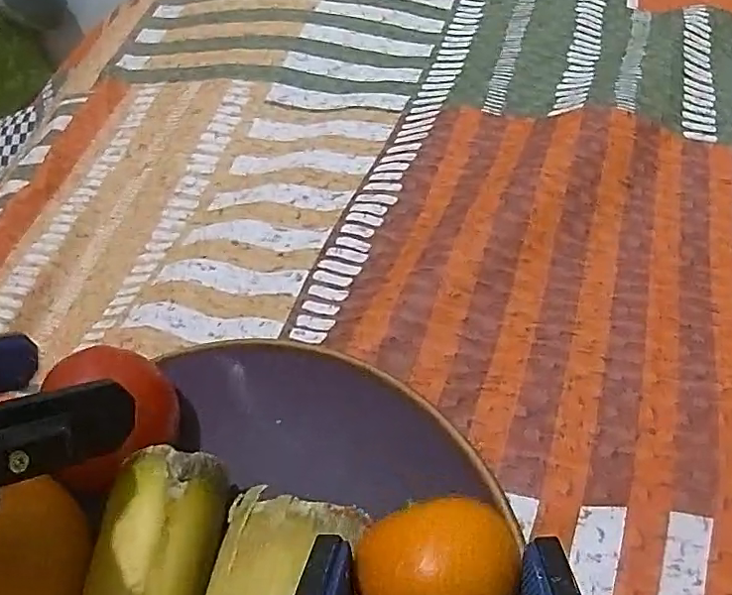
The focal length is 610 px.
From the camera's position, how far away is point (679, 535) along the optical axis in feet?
0.435

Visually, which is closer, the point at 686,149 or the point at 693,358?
the point at 693,358

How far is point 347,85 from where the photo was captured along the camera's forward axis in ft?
1.028

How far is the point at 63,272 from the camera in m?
0.277

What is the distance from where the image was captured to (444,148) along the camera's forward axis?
263 mm

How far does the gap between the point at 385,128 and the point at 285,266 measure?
0.299 ft

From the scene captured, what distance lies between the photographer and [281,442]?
0.557 feet

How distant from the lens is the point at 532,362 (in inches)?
7.27

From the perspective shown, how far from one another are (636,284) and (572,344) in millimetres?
37

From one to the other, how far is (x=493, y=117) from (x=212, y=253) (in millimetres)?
137

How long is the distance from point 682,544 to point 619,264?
0.106 m

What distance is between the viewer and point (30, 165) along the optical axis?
0.309 meters

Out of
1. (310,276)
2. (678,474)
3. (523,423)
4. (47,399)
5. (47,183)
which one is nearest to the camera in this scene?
(47,399)

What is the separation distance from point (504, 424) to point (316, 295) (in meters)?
0.087

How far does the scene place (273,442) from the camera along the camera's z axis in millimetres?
171

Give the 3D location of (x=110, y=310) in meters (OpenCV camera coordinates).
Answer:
(-0.112, 0.002, 0.254)

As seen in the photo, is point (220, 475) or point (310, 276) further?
point (310, 276)

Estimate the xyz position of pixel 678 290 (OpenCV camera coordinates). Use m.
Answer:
(0.108, -0.006, 0.194)

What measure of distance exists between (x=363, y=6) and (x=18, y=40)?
1352 mm

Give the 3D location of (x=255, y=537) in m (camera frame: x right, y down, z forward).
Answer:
(-0.025, 0.052, 0.126)

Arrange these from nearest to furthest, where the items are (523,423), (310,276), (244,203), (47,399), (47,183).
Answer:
(47,399) < (523,423) < (310,276) < (244,203) < (47,183)

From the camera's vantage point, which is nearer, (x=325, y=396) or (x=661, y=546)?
(x=661, y=546)

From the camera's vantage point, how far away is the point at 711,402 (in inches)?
6.27
